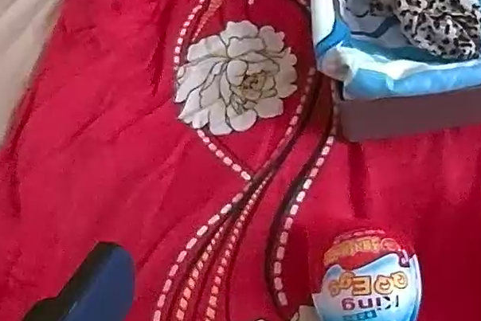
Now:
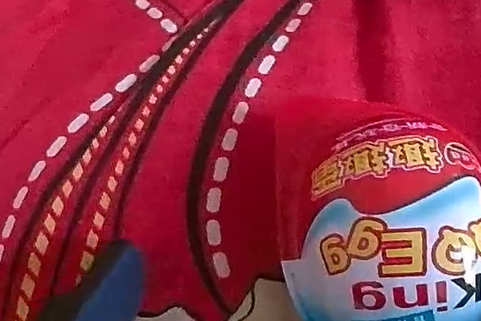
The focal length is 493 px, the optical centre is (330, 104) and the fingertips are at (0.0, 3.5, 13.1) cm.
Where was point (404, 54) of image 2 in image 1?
[374, 187]
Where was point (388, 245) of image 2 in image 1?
[355, 282]
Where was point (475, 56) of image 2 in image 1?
[414, 185]
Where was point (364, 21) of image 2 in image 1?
[353, 167]
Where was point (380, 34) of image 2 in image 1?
[361, 176]
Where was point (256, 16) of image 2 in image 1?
[293, 168]
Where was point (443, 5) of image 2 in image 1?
[399, 153]
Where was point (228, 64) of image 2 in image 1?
[280, 197]
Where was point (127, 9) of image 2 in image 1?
[218, 164]
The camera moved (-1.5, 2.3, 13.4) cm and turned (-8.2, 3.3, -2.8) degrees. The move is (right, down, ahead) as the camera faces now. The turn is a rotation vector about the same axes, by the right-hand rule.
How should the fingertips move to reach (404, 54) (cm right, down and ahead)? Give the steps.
In image 1: (374, 187)
Lens distortion: small
Corrected for the turn = (374, 187) rotated by (8.2, -3.3, 2.8) degrees = (343, 117)
Parallax in y = 117 - 54 = 63 px
Pixels from centre = 117 - 104 = 13 px
Depth = (focal length * move down - pixels from centre * move ahead) / parallax = (493 * 2.3 - 13 * 13.4) / 63 = (1133.9 - 174.2) / 63 = 959.7 / 63 = 15.2 cm
Right of the camera = (x - centre x) * depth / focal length = (404 - 330) * 15.2 / 493 = 2.3 cm
Down from the camera = (y - centre y) * depth / focal length = (54 - 104) * 15.2 / 493 = -1.5 cm
Offset = (right, down, depth) - fingertips = (2.3, -1.5, 15.2) - (0.0, 3.5, 13.1) = (2.3, -5.0, 2.1) cm
Between the fingers? no
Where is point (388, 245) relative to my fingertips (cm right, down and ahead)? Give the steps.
In image 1: (355, 282)
Lens distortion: small
Corrected for the turn = (355, 282) rotated by (8.2, -3.3, 2.8) degrees = (319, 206)
Parallax in x = 319 - 388 = -69 px
Pixels from centre = 319 - 330 = -11 px
Depth = (focal length * move right - pixels from centre * move ahead) / parallax = (493 * (-1.5) - (-11) * 13.4) / (-69) = (-739.5 - (-147.4)) / (-69) = -592.1 / (-69) = 8.6 cm
Right of the camera = (x - centre x) * depth / focal length = (388 - 330) * 8.6 / 493 = 1.0 cm
Down from the camera = (y - centre y) * depth / focal length = (245 - 104) * 8.6 / 493 = 2.5 cm
Offset = (right, down, depth) - fingertips = (1.0, 2.5, 8.6) - (0.0, 3.5, 13.1) = (1.0, -1.0, -4.5) cm
Between the fingers? no
